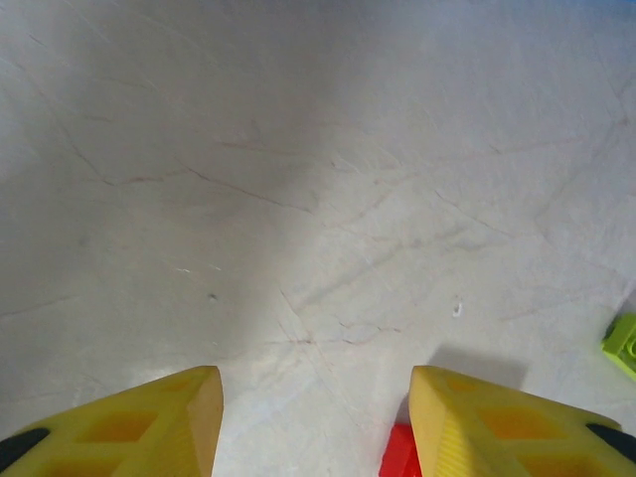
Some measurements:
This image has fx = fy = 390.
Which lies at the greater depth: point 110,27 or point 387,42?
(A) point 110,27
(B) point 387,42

(B) point 387,42

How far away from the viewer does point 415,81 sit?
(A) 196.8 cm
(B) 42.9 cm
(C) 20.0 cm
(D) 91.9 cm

(C) 20.0 cm

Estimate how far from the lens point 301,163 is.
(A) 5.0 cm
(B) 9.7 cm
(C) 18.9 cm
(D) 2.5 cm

(C) 18.9 cm

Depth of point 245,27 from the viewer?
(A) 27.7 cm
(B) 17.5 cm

(B) 17.5 cm

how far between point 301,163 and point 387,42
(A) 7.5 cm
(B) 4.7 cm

(A) 7.5 cm

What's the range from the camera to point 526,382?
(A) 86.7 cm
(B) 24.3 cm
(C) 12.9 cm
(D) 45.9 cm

(B) 24.3 cm

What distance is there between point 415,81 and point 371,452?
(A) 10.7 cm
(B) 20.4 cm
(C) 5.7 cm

(B) 20.4 cm

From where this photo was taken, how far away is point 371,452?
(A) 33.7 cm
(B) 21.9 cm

(B) 21.9 cm

